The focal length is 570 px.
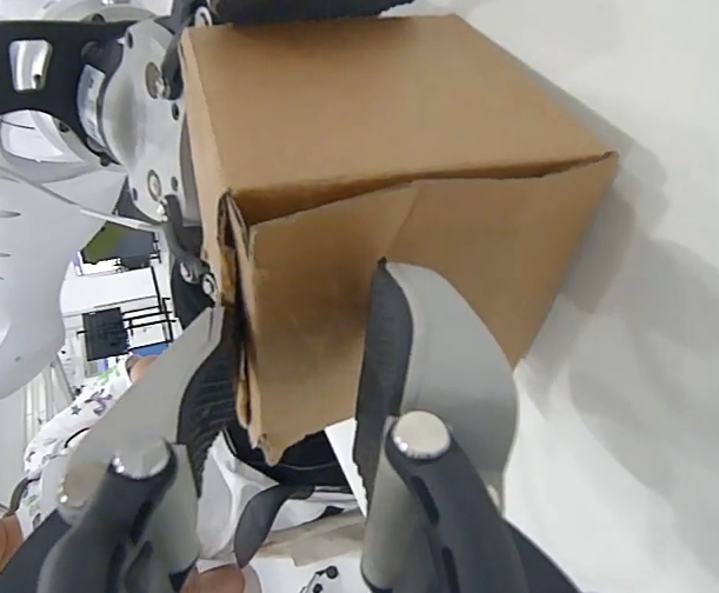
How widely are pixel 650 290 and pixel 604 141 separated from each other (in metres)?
0.036

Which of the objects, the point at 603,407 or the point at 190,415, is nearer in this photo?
the point at 190,415

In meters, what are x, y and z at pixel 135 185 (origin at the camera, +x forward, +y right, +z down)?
(0.227, -0.093, -0.048)

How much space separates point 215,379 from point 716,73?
0.358 feet

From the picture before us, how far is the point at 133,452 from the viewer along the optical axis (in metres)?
0.080

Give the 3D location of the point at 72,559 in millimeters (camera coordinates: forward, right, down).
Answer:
(66, -36, 33)

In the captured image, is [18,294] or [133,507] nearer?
[133,507]

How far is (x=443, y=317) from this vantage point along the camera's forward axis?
3.85 inches

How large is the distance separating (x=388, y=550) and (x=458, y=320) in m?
0.039

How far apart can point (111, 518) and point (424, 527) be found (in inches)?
1.68

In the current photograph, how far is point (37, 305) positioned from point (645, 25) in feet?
1.436

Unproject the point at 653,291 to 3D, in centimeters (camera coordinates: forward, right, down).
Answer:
(12.9, 6.7, -0.2)

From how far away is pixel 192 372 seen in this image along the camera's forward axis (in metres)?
0.098

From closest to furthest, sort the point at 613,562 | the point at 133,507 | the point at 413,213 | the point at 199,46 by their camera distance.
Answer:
the point at 133,507 < the point at 413,213 < the point at 199,46 < the point at 613,562

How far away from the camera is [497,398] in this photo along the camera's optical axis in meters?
0.091

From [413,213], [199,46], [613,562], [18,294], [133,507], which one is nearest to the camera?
[133,507]

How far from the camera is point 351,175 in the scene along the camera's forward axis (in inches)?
4.31

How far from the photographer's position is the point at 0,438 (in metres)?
4.405

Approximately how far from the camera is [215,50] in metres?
0.139

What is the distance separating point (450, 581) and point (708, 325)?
0.274 ft

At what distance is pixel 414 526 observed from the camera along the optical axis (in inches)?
3.15

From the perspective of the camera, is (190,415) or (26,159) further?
(26,159)

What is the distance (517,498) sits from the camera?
0.203 metres
